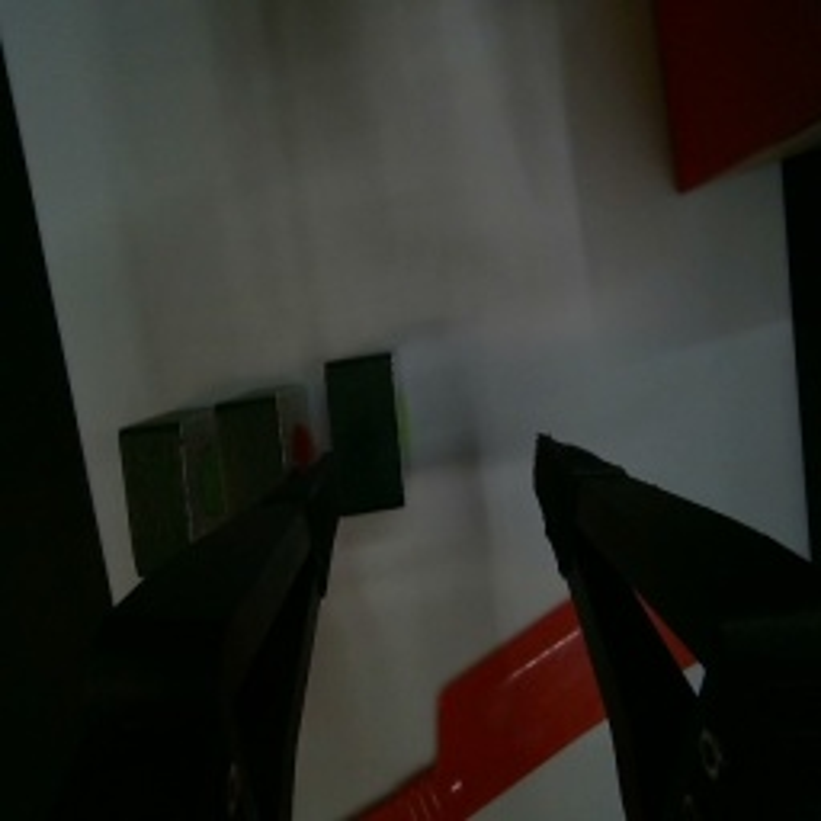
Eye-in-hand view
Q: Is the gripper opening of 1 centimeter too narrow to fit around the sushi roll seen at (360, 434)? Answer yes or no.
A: yes
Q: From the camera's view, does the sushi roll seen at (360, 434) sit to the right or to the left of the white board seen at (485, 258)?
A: left
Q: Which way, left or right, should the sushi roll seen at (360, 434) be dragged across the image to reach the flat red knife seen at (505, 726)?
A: right
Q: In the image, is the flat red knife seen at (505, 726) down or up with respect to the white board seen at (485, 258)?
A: down
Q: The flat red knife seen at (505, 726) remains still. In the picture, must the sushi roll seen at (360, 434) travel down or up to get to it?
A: down
